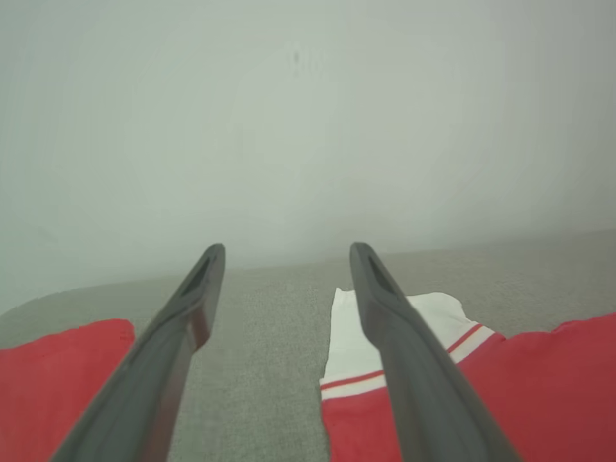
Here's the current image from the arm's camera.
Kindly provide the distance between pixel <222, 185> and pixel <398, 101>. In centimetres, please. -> 29.9
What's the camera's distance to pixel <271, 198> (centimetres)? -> 50.9
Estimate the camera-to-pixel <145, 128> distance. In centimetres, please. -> 42.4
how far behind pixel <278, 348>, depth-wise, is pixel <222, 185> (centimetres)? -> 21.0
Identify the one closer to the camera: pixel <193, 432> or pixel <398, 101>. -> pixel <193, 432>
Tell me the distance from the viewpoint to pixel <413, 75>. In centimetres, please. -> 48.1
